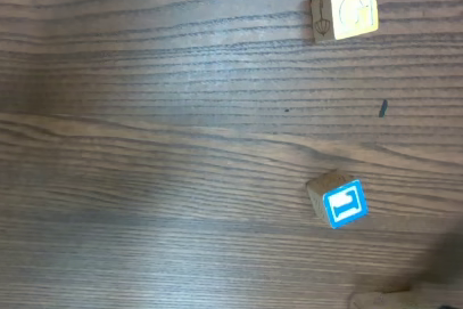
For this photo, is the blue-framed end cube or the block at x=344, y=9 closer to the camera?
(1) the block
(2) the blue-framed end cube
Answer: 1
Could you tell me the width of the blue-framed end cube?
(1) 31 millimetres
(2) 16 millimetres
Answer: 1
